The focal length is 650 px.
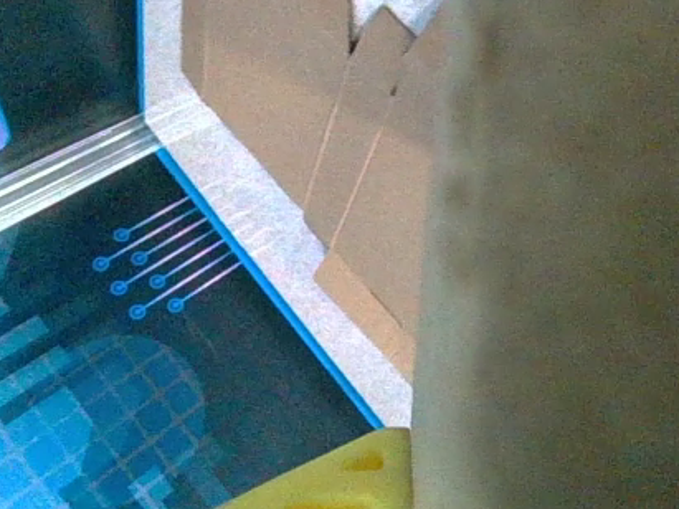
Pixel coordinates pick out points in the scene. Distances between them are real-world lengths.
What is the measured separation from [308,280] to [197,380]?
20.4 cm

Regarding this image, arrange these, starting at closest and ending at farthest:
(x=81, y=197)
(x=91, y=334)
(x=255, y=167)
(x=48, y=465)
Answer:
(x=255, y=167), (x=48, y=465), (x=91, y=334), (x=81, y=197)

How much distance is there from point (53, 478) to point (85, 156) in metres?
0.367

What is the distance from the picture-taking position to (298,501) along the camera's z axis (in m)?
0.073

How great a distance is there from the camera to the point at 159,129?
78.1 cm

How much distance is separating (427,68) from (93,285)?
1.886 feet

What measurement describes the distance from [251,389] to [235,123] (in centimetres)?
35.2

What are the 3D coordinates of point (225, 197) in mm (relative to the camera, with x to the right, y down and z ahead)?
(-125, -64, 734)

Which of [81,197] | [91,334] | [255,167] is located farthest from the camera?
[81,197]

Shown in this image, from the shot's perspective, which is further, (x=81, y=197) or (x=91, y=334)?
(x=81, y=197)

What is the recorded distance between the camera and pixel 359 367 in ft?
2.315

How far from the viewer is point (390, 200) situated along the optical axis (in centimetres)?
44.3

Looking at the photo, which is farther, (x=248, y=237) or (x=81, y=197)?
(x=81, y=197)

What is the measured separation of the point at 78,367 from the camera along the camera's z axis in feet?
2.482

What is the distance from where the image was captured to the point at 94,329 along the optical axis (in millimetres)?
775

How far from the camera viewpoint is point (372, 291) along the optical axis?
21.13 inches

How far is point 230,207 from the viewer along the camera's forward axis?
73.7cm

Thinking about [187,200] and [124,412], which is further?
[187,200]

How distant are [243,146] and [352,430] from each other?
0.392 m

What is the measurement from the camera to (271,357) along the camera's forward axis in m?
0.810

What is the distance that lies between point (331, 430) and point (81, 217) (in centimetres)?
39.7

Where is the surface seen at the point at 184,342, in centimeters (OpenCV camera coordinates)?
(-18.1, 10.3, 79.2)

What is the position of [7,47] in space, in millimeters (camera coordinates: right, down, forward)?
(-300, -189, 611)
